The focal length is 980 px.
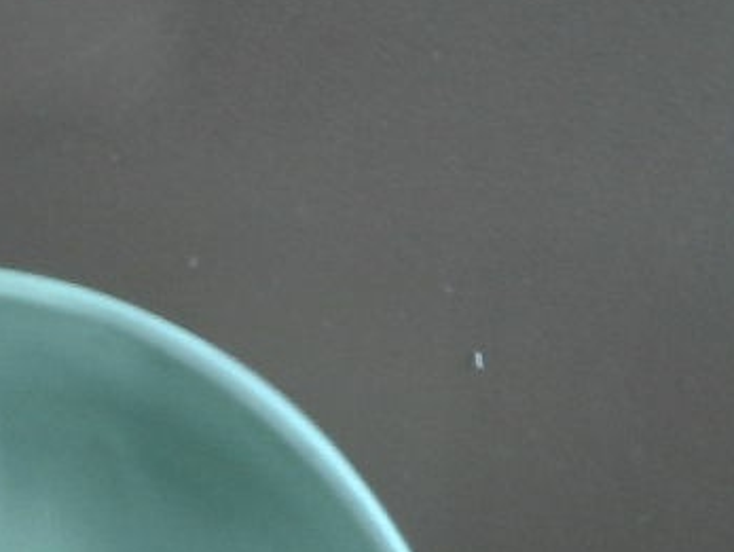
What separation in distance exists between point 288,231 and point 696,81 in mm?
72

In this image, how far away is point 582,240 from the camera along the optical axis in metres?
0.165

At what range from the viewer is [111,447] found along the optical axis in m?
0.167

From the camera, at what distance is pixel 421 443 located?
168mm

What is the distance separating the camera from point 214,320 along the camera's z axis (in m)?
0.169

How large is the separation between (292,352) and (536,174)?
0.051m

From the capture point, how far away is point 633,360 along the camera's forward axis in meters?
0.166

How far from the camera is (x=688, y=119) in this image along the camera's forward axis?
163 millimetres

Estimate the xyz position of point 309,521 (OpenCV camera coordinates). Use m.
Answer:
(-0.010, 0.041, 0.168)

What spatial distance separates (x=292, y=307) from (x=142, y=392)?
1.14 inches

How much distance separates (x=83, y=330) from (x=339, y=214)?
4.7 cm

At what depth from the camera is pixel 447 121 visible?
0.165 meters

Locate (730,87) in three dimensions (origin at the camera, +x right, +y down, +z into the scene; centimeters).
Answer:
(6.0, -3.1, 16.2)

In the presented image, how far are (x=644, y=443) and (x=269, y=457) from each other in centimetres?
6.2

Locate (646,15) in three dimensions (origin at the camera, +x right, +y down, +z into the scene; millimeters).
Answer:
(46, -43, 162)

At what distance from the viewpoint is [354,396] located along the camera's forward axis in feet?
0.552

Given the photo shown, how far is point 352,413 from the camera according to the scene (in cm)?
16.8

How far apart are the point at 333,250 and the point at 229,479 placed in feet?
0.139
